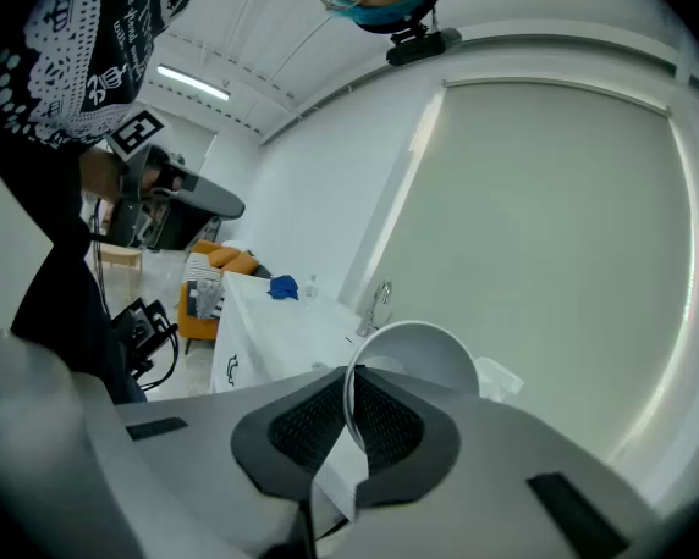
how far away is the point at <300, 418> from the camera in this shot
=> 64 mm.
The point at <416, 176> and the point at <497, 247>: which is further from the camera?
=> The point at <416, 176>.
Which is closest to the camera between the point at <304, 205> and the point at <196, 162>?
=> The point at <304, 205>.
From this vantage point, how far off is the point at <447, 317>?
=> 751 mm.
